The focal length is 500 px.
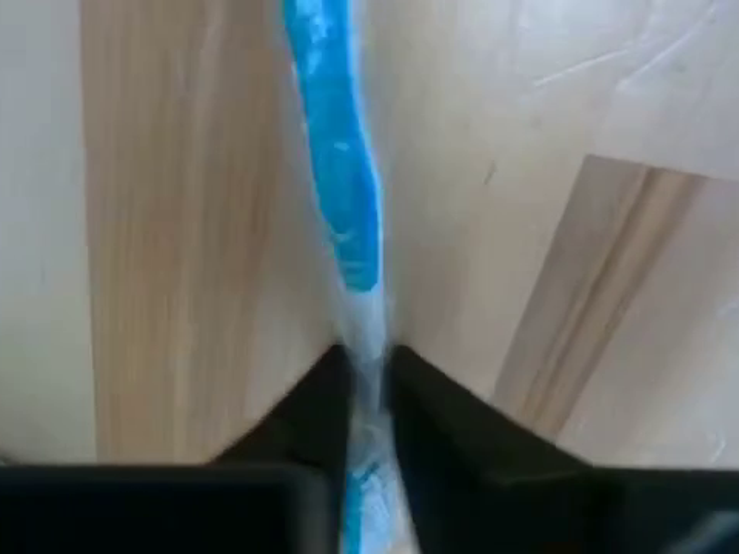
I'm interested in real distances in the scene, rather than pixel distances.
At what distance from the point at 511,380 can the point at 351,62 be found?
70 mm

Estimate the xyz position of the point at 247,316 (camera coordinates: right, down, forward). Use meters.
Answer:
(-0.024, 0.008, 0.097)

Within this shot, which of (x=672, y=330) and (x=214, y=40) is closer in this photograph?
(x=214, y=40)

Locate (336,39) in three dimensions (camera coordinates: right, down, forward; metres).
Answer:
(-0.005, -0.036, 0.076)

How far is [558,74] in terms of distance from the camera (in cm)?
8.2

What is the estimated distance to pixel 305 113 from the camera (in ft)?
0.27

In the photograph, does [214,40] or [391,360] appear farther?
[391,360]

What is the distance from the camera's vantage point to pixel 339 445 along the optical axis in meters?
0.07

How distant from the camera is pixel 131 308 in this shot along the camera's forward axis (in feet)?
0.31

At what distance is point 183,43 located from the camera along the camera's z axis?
7.6 centimetres

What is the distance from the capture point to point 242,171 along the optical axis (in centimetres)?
8.5

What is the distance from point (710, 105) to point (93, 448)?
0.14m

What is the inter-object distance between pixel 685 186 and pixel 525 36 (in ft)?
0.13

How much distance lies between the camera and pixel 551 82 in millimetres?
82

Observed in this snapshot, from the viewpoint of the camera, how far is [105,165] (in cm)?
8.3

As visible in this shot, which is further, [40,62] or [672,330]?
[672,330]

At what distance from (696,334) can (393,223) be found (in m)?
0.07

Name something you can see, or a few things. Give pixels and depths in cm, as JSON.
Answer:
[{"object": "blue toothbrush", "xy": [337, 185], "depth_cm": 8.6}]
